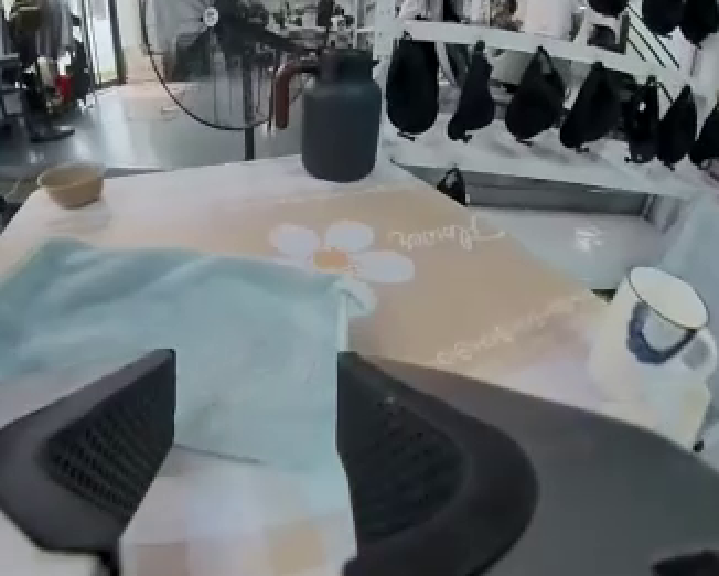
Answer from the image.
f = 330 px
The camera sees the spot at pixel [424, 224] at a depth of 48.5 cm.
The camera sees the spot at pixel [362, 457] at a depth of 9.6 cm.
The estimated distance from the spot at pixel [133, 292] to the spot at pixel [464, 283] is 34.5 cm.
